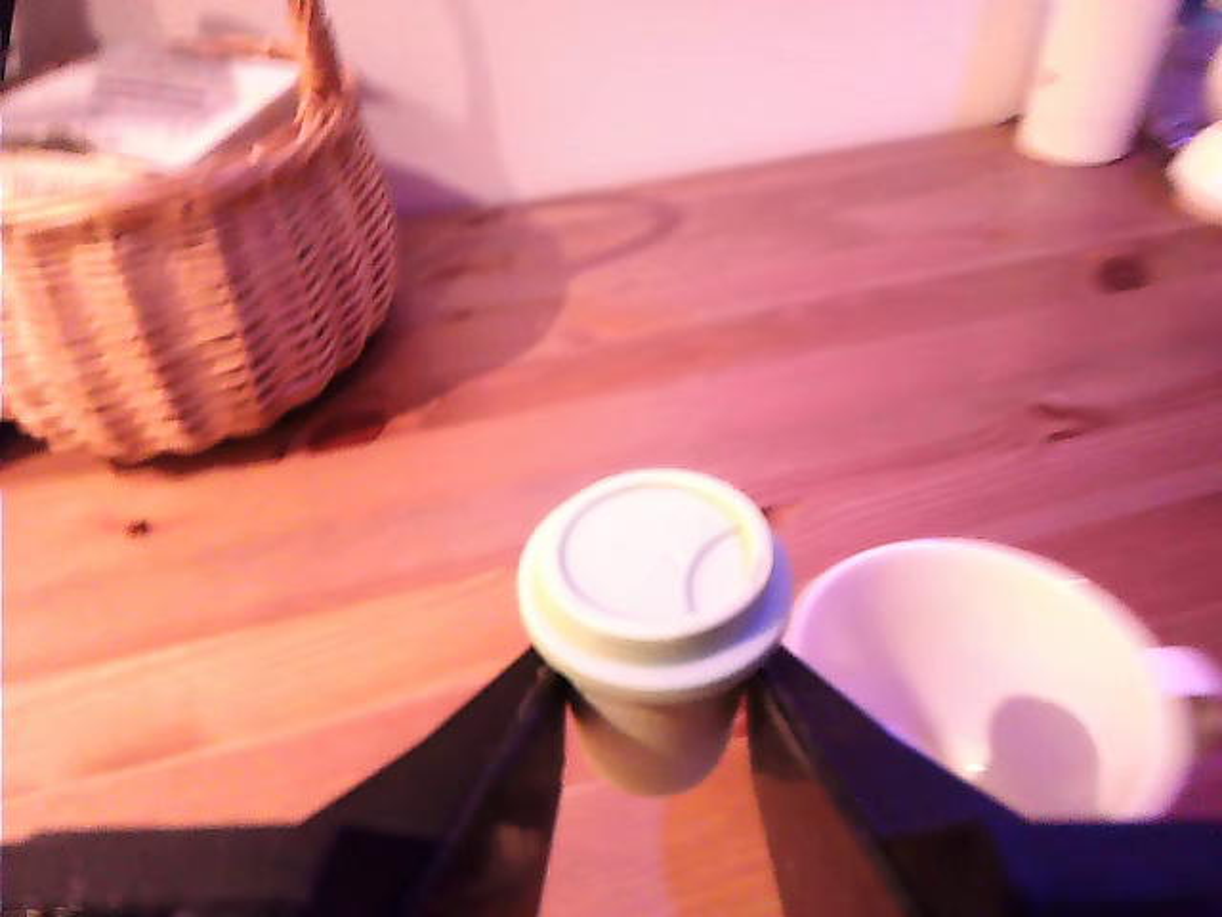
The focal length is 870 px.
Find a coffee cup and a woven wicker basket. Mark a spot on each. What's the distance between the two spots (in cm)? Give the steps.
Coffee cup: pixel (655, 583), depth ≈ 11.0 cm
Woven wicker basket: pixel (188, 304), depth ≈ 32.3 cm
Offset across the image ≈ 17.8 cm
Depth offset = 32.3 − 11.0 = 21.3 cm
Total distance = √(offset across the image² + depth offset²) = √(17.8² + 21.3²) = 27.8 cm
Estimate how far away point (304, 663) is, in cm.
29.9
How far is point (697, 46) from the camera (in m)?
0.536
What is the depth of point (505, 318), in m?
0.460
